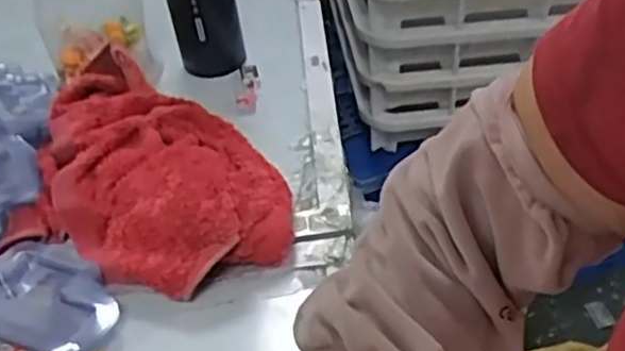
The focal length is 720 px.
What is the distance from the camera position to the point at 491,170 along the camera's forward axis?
1.014 ft

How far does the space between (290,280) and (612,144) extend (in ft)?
1.00

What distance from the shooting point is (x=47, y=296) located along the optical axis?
50.3 cm

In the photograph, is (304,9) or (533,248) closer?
(533,248)

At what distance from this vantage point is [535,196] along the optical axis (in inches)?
11.83

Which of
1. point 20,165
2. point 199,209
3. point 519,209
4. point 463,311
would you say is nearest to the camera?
point 519,209

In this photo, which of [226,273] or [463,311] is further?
[226,273]

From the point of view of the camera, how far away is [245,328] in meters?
0.49

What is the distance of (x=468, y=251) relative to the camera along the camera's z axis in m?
0.33

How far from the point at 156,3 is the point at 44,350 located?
35.9 centimetres

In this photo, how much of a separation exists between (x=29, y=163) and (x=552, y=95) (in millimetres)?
425

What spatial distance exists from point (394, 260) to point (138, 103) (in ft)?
1.15

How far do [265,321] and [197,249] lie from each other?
0.226 ft

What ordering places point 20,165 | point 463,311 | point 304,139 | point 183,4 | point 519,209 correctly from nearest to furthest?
point 519,209 → point 463,311 → point 20,165 → point 304,139 → point 183,4

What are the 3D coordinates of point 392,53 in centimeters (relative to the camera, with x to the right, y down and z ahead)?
(9.4, -14.2, 84.0)

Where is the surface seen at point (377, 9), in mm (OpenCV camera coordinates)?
(73, -184, 804)

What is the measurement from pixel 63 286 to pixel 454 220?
0.30 metres

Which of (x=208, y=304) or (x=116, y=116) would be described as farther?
(x=116, y=116)

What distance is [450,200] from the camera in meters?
0.33

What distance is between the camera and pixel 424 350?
32.0 centimetres

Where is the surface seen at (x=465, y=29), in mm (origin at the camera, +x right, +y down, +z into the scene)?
(175, -167, 820)

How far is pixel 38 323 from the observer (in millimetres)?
486

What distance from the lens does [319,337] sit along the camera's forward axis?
339 mm
